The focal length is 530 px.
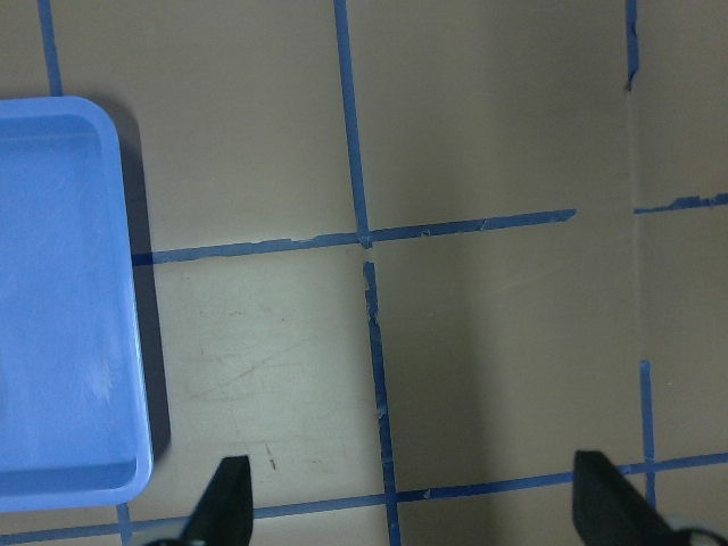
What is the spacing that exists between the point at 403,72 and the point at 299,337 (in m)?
0.243

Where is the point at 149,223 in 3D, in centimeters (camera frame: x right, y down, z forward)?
(-18.5, -4.4, 44.8)

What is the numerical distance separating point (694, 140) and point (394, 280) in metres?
0.289

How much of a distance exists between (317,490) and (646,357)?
0.322 m

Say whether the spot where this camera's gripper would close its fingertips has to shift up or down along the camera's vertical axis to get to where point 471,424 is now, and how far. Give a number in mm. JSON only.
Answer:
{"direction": "down", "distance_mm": 78}

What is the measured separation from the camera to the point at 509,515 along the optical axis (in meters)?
0.490

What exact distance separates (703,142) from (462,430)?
33.1 cm

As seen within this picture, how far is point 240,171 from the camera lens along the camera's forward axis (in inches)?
17.57

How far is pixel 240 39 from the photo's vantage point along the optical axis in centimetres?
43.5

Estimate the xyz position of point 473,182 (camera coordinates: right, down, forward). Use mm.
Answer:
(92, -80, 455)

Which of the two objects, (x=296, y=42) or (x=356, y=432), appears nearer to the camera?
(x=296, y=42)

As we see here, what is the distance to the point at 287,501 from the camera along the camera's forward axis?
0.480 meters

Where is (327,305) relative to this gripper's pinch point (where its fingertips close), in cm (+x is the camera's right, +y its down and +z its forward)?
(-4.7, -3.1, 30.1)

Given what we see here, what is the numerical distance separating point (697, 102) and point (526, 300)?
8.89 inches

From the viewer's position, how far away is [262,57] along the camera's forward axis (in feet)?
1.434

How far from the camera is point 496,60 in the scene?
445 mm

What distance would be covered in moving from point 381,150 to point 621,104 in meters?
0.210

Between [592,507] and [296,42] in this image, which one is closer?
[592,507]

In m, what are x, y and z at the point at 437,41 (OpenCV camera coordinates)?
(0.059, -0.195, 0.441)

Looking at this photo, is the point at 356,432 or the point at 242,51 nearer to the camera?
the point at 242,51

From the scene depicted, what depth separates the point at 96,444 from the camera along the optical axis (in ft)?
1.525

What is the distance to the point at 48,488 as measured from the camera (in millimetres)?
447

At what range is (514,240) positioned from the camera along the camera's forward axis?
46.2cm

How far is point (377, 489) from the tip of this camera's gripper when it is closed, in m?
0.350

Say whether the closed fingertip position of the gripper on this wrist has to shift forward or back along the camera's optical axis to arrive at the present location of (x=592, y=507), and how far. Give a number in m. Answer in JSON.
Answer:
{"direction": "back", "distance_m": 0.027}
